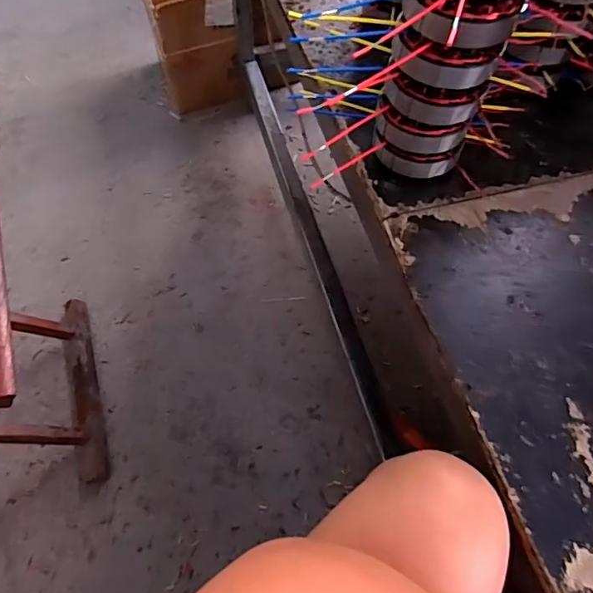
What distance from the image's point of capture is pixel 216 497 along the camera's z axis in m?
0.912

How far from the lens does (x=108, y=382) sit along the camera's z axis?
1021 millimetres

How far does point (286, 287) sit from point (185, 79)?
60.1cm

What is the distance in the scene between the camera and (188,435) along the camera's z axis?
0.961 metres

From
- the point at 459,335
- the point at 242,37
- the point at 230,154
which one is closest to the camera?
the point at 459,335

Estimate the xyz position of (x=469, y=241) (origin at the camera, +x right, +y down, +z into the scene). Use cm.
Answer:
(16.0, -5.4, 49.3)

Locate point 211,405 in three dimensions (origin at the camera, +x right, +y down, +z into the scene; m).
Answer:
(-0.162, 0.200, 0.987)

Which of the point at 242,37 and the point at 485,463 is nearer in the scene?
the point at 485,463

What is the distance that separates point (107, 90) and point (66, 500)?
1.066m

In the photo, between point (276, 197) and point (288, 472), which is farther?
point (276, 197)

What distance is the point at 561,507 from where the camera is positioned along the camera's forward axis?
39.0 centimetres

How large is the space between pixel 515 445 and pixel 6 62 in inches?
68.01

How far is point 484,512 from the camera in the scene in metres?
0.339

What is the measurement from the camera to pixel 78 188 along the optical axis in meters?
1.232

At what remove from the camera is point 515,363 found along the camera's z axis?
43.7 cm

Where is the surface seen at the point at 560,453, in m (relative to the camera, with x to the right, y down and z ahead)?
(0.193, 0.113, 0.410)

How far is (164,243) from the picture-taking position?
117.0cm

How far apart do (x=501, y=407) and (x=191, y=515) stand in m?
0.646

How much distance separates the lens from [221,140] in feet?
4.336

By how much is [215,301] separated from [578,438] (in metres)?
0.782

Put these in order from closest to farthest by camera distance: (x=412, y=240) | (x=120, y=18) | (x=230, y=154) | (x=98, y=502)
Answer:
(x=412, y=240)
(x=98, y=502)
(x=230, y=154)
(x=120, y=18)

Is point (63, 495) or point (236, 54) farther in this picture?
point (236, 54)

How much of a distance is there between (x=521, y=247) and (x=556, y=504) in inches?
8.56
